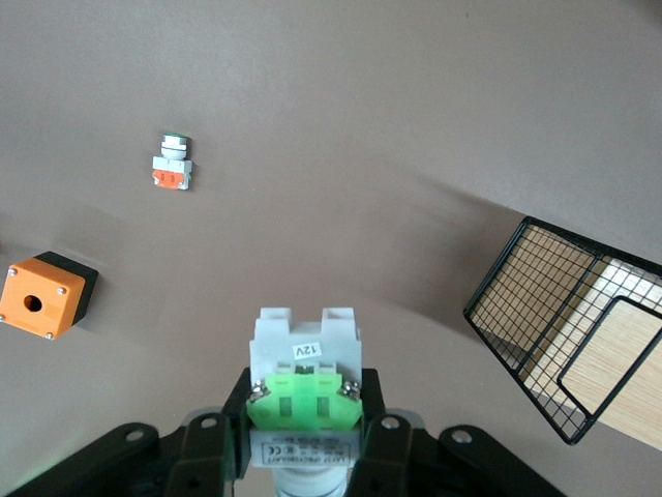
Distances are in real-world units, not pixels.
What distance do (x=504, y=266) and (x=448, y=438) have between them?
0.461 metres

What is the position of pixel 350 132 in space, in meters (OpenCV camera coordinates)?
(0.019, -0.147, 0.489)

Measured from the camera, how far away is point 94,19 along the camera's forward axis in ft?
1.478

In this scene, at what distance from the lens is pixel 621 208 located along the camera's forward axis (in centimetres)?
51.9

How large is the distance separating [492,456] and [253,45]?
1.582ft

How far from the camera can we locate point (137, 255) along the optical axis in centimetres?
52.6

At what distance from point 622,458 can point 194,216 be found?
0.739 meters

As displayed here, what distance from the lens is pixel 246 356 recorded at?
56.9 cm

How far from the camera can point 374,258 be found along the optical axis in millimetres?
532

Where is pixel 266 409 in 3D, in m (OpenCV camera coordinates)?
(-0.022, 0.051, 0.130)

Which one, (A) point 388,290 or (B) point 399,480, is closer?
(B) point 399,480

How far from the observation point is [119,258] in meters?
0.527

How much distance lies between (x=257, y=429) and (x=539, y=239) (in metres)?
0.450

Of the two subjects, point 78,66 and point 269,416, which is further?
point 78,66

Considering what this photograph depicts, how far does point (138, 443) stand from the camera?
4.14 inches

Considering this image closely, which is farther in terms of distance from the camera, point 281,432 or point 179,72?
point 179,72

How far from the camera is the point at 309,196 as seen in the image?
1.669 ft

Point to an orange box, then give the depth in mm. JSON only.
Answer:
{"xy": [41, 294], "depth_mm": 472}
